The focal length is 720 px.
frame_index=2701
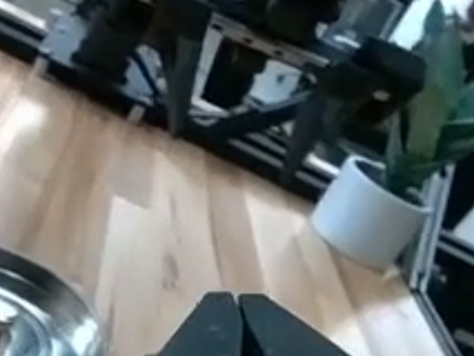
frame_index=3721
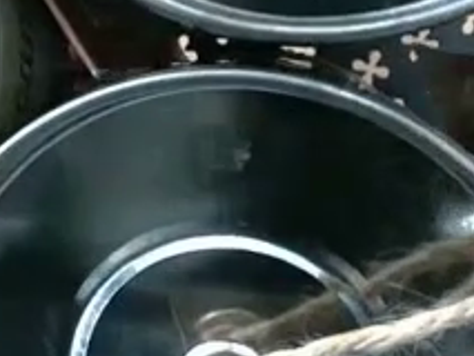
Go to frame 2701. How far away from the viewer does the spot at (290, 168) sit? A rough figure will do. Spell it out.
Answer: four hundred thirty millimetres
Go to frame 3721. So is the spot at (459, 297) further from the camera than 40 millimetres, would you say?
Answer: yes
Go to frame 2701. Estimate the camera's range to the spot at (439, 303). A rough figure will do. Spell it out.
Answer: nine hundred three millimetres
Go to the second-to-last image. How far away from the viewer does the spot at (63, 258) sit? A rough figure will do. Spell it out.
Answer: four hundred thirty-six millimetres
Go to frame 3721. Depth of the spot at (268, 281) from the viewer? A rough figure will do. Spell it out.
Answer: eighty-six millimetres
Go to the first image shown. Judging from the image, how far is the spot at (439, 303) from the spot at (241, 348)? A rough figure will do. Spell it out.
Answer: eight hundred sixty-three millimetres
